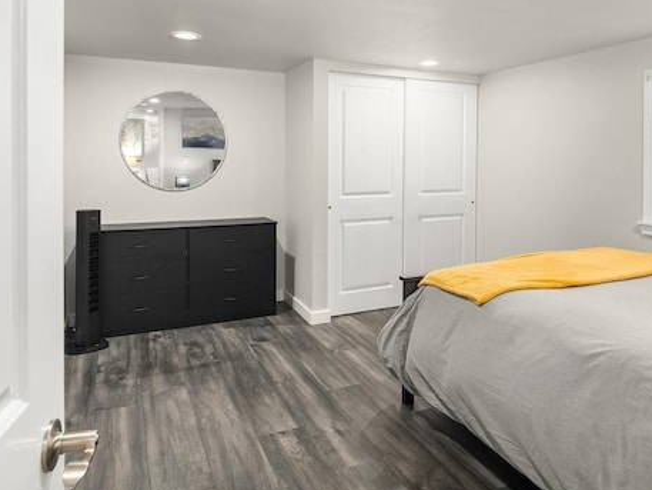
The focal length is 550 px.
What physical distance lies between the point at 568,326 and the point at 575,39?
8.41 ft

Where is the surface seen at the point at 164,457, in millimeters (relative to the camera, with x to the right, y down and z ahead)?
(-727, 966, 2581)

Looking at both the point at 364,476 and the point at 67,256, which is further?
the point at 67,256

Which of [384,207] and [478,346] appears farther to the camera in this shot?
[384,207]

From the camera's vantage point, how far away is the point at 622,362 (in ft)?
5.61

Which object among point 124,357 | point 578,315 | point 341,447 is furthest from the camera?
point 124,357

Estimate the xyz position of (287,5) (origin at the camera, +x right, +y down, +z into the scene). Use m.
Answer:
(-0.21, -1.33, 3.09)

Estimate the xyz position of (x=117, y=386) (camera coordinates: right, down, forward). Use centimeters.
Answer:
(-125, 85, 345)

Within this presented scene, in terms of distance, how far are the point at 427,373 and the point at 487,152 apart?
3203mm

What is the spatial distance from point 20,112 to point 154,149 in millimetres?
4542

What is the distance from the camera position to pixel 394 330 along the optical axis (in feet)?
9.78

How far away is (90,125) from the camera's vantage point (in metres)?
4.78

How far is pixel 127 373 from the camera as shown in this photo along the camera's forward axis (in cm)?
366

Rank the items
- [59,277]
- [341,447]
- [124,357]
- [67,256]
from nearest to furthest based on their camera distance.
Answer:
1. [59,277]
2. [341,447]
3. [124,357]
4. [67,256]

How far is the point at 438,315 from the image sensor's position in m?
2.67

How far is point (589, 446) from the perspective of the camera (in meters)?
1.73

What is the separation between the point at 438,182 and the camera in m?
5.24

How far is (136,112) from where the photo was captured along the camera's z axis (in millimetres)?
4890

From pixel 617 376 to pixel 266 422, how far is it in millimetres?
1799

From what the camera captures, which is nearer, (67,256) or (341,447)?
(341,447)

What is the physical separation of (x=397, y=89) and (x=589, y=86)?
1.65m

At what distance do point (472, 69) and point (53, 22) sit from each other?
4.67 m

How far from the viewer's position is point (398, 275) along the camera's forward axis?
519cm
